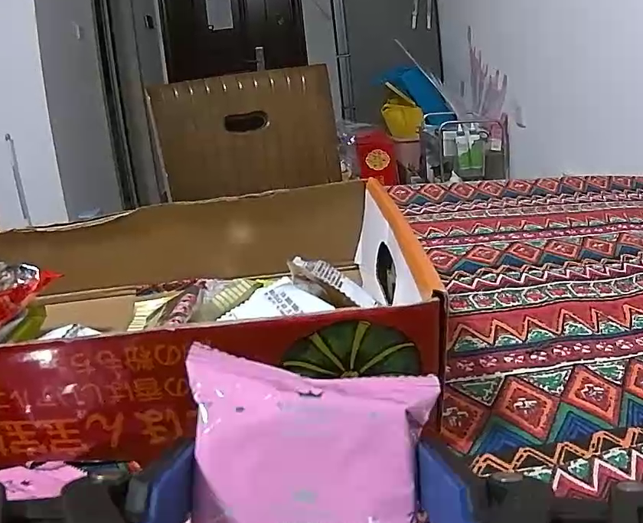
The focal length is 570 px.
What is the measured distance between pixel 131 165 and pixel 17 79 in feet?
4.354

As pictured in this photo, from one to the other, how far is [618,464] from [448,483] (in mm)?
147

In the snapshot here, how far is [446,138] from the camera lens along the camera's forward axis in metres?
1.963

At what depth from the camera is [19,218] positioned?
105.97 inches

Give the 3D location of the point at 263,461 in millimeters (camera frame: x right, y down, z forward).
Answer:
(-13, 44, 120)

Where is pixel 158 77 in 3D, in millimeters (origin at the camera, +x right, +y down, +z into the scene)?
(-1347, -1556, 4465)

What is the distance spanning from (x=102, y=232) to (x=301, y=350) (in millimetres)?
274

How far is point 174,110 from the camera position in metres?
1.149

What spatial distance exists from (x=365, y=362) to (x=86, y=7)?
139.50 inches

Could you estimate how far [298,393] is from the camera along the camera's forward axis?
0.425 ft

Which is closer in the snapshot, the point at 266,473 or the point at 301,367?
the point at 266,473

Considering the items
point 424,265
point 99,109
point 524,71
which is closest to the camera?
point 424,265

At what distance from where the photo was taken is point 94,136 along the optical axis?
3116mm

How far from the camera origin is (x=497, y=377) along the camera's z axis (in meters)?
0.279

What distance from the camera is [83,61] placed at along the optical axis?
296.9cm

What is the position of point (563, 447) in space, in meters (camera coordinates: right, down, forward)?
(0.104, 0.078, 0.220)

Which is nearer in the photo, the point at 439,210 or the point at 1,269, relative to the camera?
the point at 1,269

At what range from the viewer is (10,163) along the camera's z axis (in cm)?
259.7

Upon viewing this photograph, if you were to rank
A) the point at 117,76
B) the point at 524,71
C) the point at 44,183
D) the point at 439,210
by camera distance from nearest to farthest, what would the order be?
the point at 439,210 < the point at 524,71 < the point at 44,183 < the point at 117,76

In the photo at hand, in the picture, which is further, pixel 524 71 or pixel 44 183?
pixel 44 183

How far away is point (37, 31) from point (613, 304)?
2.857 meters

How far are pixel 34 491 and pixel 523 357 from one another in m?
0.247

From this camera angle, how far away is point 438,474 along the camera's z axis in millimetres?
109
